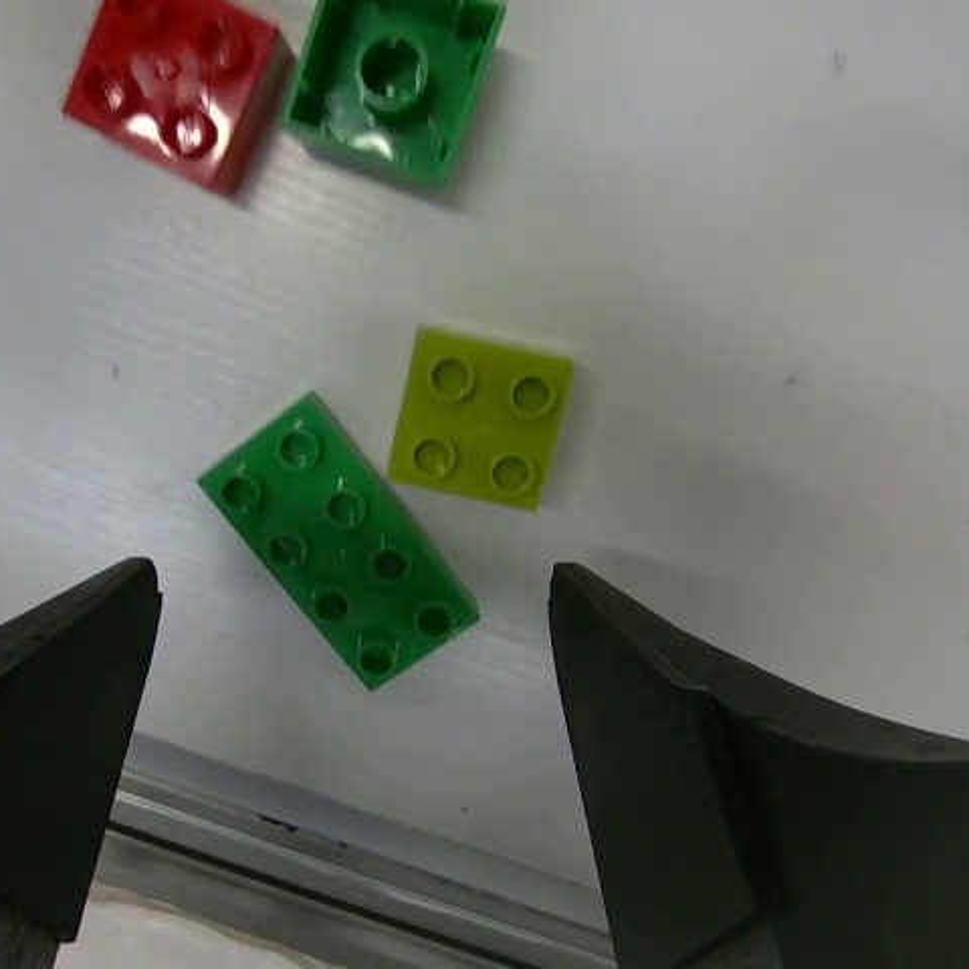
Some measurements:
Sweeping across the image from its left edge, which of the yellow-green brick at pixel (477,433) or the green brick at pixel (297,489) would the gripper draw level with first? the green brick
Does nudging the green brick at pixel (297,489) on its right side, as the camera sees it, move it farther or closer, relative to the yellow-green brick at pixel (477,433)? farther
